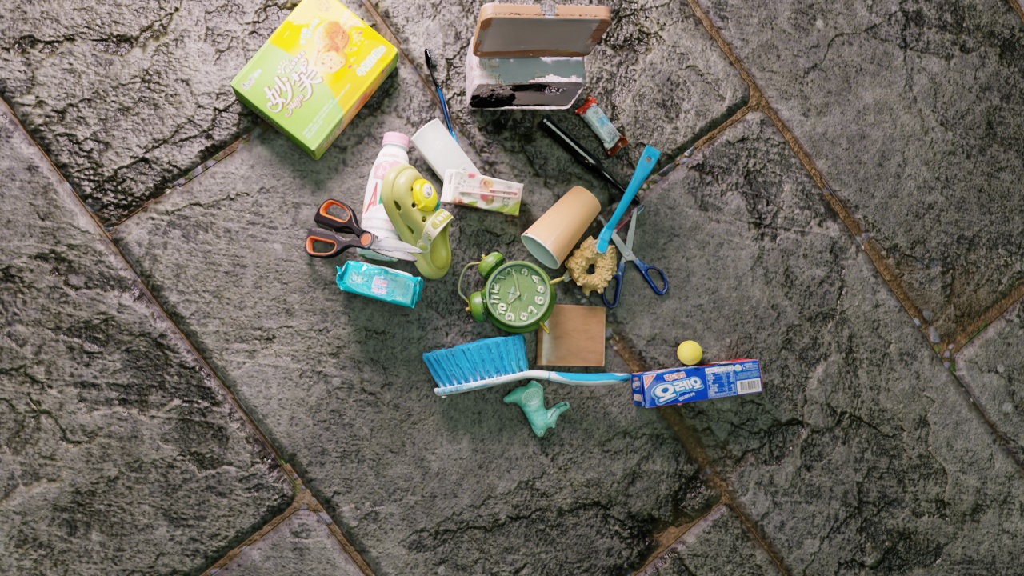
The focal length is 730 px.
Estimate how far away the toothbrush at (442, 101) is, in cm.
118.1
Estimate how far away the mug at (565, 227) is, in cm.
117.4
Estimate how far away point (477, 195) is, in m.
1.127
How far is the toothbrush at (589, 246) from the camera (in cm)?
120.9
